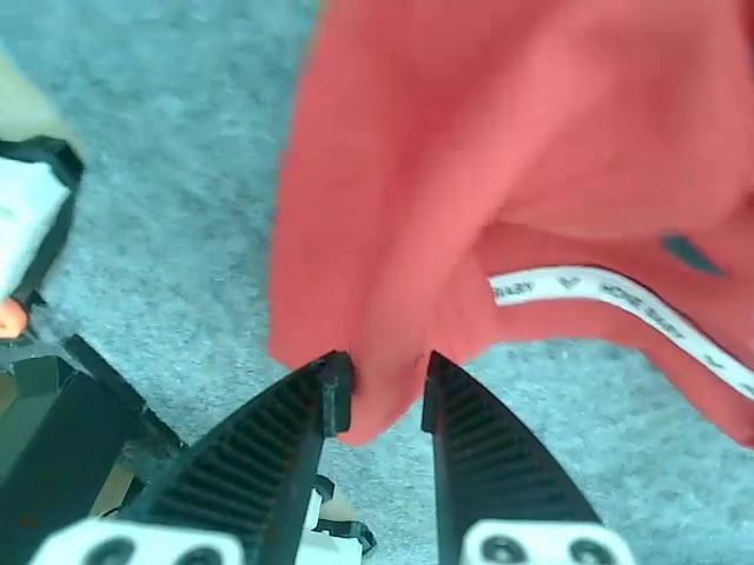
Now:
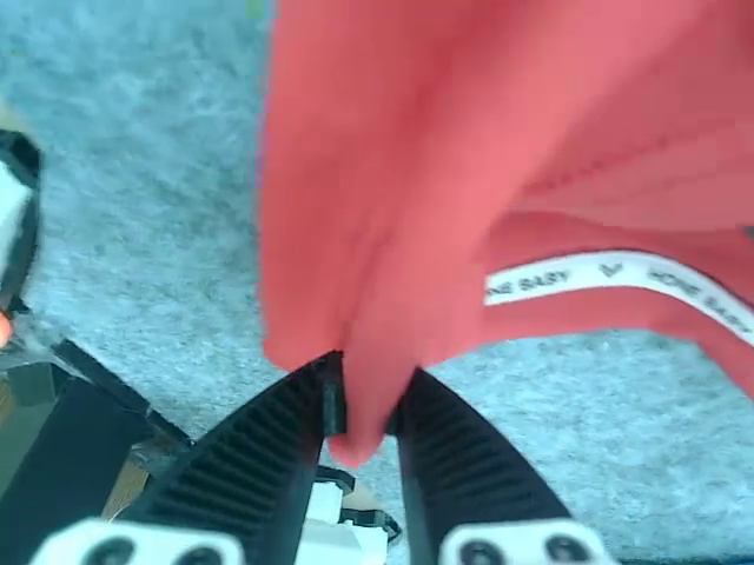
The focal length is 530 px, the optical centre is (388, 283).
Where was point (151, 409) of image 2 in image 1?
[146, 407]
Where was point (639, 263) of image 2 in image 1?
[592, 276]
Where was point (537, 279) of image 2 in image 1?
[508, 289]
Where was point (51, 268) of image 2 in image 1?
[73, 265]
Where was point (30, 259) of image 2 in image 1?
[54, 255]
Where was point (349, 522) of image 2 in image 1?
[326, 532]
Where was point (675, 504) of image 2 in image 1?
[632, 516]
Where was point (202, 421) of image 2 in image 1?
[193, 422]
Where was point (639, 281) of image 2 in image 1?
[592, 294]
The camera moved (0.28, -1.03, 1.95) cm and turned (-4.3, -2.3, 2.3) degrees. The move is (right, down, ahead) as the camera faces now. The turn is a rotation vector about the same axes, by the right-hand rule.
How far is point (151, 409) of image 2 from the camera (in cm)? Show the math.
In image 1: (146, 407)
Lens distortion: small
With the camera's turn undone = (146, 407) rotated by (4.3, 2.3, -2.3) degrees = (179, 373)
Parallax in y = 373 - 409 = -36 px
Pixels from centre = 373 - 283 = 90 px
Depth = (focal length * move down - pixels from centre * move ahead) / parallax = (530 * (-1.03) - 90 * 1.95) / (-36) = (-545.9 - 175.5) / (-36) = -721.4 / (-36) = 20.0 cm
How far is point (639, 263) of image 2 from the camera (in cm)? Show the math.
In image 1: (592, 276)
Lens distortion: small
With the camera's turn undone = (592, 276) rotated by (4.3, 2.3, -2.3) degrees = (617, 227)
Parallax in y = 227 - 263 = -36 px
Pixels from centre = 227 - 283 = -56 px
Depth = (focal length * move down - pixels from centre * move ahead) / parallax = (530 * (-1.03) - (-56) * 1.95) / (-36) = (-545.9 - (-109.2)) / (-36) = -436.7 / (-36) = 12.1 cm
